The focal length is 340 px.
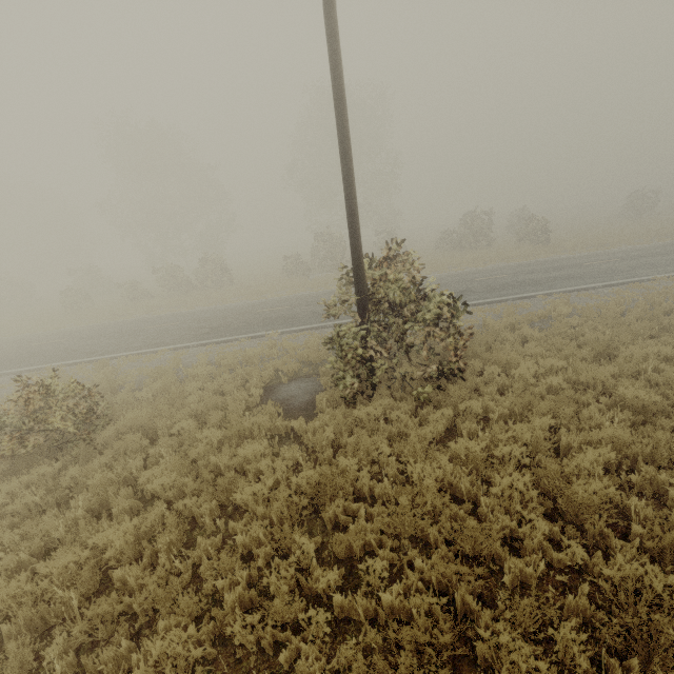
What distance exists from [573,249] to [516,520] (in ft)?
81.8

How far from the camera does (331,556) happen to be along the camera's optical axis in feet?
15.9

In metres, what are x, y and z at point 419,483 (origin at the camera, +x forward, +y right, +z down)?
(5.53, 1.36, 2.41)

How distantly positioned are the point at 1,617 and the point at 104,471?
262 centimetres

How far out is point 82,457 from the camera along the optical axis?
7590mm

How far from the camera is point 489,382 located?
799 centimetres

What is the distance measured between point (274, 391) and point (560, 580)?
24.9ft

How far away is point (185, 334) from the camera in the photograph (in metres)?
15.6

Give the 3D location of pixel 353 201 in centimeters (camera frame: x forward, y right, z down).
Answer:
(696, 34, -279)

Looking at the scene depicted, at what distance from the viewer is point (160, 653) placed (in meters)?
3.79

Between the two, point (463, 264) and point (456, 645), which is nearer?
point (456, 645)

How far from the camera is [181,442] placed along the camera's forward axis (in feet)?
26.2

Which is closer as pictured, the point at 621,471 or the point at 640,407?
the point at 621,471

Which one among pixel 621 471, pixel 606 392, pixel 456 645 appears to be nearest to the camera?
pixel 456 645

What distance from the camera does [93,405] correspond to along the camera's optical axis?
8.38 meters

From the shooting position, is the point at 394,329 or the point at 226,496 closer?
the point at 226,496

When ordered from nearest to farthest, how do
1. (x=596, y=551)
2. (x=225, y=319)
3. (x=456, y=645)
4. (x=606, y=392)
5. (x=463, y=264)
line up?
(x=456, y=645), (x=596, y=551), (x=606, y=392), (x=225, y=319), (x=463, y=264)

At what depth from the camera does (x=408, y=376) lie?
29.0ft
